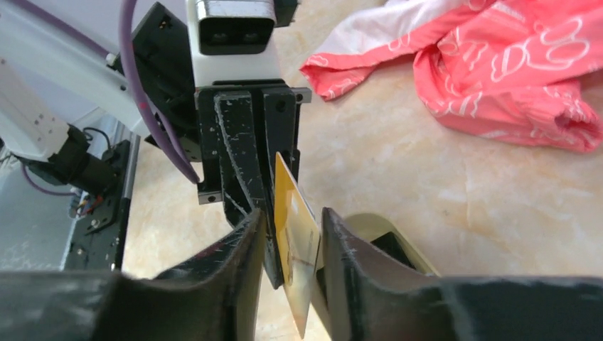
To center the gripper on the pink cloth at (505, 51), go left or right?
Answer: right
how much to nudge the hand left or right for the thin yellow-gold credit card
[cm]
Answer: right by 0.2
